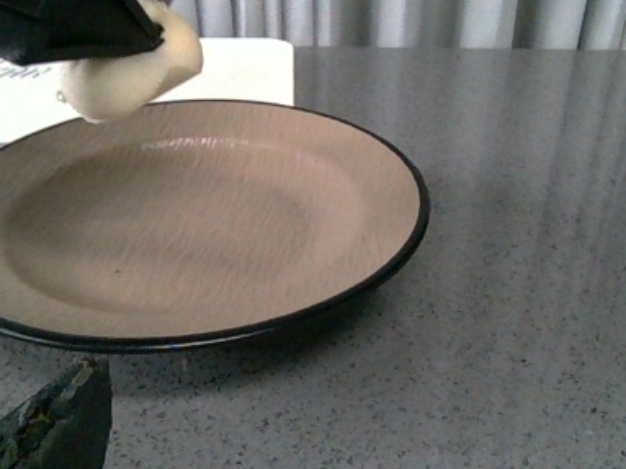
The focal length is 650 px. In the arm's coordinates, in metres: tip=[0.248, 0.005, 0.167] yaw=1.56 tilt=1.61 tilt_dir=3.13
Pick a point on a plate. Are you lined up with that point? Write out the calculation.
Plate: pixel (182, 224)
Where the gripper would land if lowered vertically: below the image
Error right in the image ≈ -0.074 m
Error up in the image ≈ 0.218 m
Image right, in the arm's axes = (cos(yaw), sin(yaw)) = (cos(1.56), sin(1.56)) = (0.011, 1.000)
Image up, in the arm's axes = (-sin(yaw), cos(yaw)) = (-1.000, 0.011)
Move = error right * image right + error up * image up = -0.074 * (0.011, 1.000) + 0.218 * (-1.000, 0.011) = (-0.219, -0.072) m
Target = tip + move = (0.248, 0.005) + (-0.219, -0.072) = (0.029, -0.067) m
Length of the move = sqrt((-0.219)^2 + (-0.072)^2) = 0.231 m
Lined up (within 0.02 m)? 0.231 >= 0.02, so no
